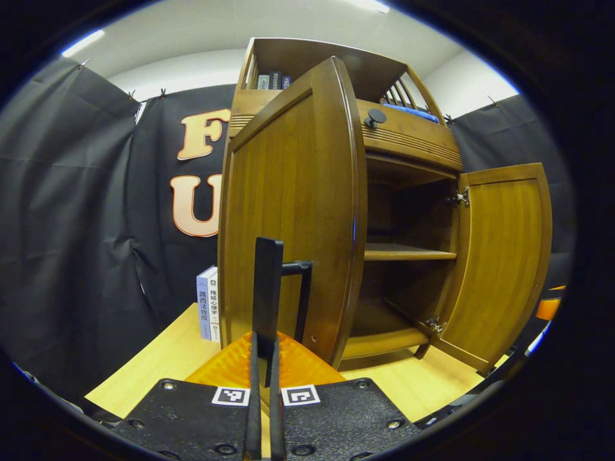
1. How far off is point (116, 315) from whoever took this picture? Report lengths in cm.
around 56.7 centimetres
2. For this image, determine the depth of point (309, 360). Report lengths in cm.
around 9.3 centimetres
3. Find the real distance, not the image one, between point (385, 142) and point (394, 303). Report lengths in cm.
around 63.9 centimetres
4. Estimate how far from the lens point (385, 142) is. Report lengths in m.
around 0.374 metres
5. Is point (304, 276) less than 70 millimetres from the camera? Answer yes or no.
no
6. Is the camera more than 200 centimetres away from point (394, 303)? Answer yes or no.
no
